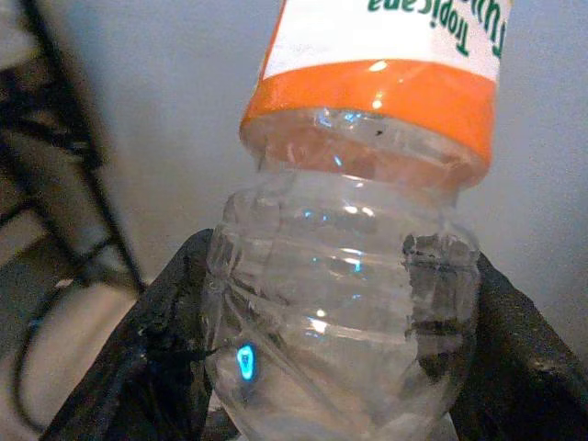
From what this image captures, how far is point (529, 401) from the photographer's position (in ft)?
0.19

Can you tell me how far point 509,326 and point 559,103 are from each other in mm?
306

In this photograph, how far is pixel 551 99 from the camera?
293mm

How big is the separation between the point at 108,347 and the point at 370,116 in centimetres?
5.9

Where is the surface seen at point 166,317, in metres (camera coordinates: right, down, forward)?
(-0.022, 0.018, 0.065)

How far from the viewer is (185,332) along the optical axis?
0.224 feet

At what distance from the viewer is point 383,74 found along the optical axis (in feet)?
0.21

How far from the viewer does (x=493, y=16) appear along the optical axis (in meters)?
0.07

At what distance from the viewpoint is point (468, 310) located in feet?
0.23

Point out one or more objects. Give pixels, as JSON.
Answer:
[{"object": "bottle", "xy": [349, 275]}]

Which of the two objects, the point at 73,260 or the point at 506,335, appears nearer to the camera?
the point at 506,335

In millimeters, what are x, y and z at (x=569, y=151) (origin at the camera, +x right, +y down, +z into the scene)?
(230, -55, 310)

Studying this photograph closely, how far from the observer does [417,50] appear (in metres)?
0.06

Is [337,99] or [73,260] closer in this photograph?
[337,99]

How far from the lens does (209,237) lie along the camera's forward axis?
0.277 ft
